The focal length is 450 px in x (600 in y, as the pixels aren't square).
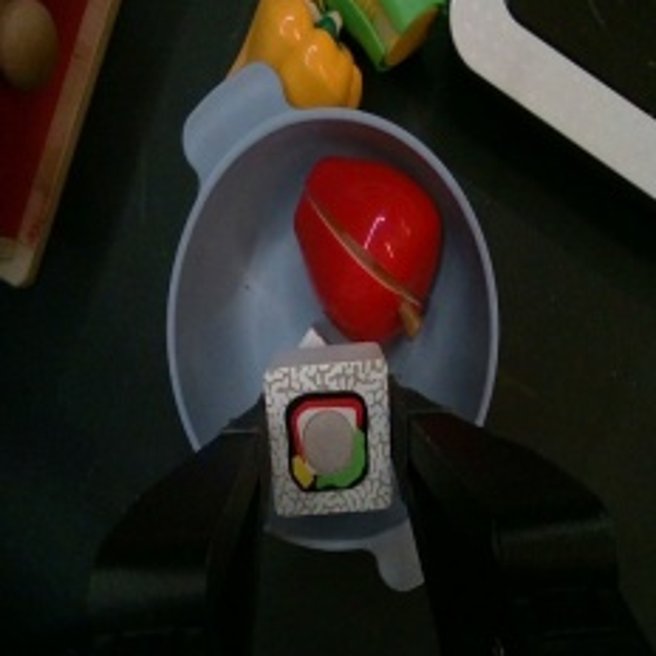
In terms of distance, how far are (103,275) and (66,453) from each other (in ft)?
0.246

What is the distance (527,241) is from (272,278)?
0.411ft

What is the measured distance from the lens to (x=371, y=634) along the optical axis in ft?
0.757

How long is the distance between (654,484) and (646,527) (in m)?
0.017

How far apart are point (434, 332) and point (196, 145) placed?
11.6 cm

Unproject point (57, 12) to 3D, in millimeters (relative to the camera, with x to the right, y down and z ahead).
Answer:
(-125, -109, 202)

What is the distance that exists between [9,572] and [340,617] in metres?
0.183

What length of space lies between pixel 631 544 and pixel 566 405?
0.063 metres

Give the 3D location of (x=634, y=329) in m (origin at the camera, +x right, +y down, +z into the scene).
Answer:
(0.150, 0.001, 0.218)

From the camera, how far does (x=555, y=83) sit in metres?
0.184

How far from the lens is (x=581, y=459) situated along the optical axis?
0.223m

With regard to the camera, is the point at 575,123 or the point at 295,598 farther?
the point at 295,598

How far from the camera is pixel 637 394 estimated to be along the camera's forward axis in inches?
8.66

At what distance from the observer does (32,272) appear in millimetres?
220

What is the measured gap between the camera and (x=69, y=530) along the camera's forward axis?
0.233m

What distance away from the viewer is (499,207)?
219mm

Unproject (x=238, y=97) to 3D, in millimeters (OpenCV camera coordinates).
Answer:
(-33, -64, 164)

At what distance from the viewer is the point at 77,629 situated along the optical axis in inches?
9.29

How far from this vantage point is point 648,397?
0.220 meters
